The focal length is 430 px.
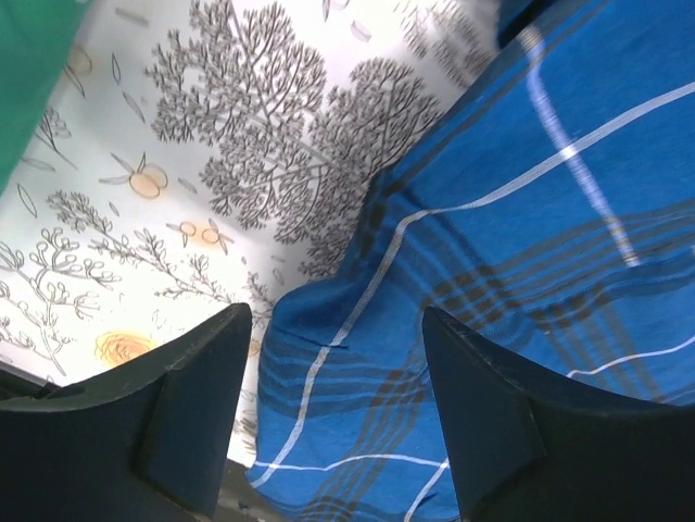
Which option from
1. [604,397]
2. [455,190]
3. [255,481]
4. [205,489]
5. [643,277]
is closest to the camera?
[604,397]

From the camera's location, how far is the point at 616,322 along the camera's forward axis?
0.615 feet

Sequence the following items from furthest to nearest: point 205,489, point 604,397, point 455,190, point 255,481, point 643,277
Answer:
point 255,481 → point 643,277 → point 455,190 → point 205,489 → point 604,397

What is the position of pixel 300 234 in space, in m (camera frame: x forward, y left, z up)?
(0.169, 0.015, 0.012)

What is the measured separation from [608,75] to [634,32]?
11 mm

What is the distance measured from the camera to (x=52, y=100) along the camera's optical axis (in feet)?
0.447

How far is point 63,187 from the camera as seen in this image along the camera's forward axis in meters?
0.157

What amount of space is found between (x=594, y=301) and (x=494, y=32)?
0.396 ft

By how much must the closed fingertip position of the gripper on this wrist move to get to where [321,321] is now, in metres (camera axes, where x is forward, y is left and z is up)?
(0.008, 0.005, -0.003)

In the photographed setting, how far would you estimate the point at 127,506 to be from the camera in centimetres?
7.1

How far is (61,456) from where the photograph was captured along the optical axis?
0.052 m

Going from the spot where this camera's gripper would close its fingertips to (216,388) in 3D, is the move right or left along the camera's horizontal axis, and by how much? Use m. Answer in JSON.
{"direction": "left", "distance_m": 0.031}

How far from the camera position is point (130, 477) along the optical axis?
0.068 metres

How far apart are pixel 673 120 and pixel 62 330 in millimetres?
257

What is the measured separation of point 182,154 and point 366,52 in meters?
0.071

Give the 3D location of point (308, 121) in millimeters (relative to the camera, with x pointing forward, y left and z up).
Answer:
(140, 10, 47)

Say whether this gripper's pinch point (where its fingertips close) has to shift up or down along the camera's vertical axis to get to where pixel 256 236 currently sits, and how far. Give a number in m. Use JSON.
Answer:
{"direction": "up", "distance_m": 0.029}

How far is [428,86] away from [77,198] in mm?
133

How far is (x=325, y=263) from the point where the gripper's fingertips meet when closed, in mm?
35

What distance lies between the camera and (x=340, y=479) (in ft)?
0.777

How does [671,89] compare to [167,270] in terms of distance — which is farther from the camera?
[167,270]

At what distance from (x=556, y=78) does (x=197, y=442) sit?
5.06 inches

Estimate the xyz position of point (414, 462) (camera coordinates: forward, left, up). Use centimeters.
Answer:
(24.1, -4.3, -11.2)

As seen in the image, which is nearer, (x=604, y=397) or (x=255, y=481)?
(x=604, y=397)

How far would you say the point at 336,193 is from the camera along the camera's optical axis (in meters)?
0.157

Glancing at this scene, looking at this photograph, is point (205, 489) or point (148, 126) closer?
point (205, 489)

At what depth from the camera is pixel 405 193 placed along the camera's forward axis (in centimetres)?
14.1
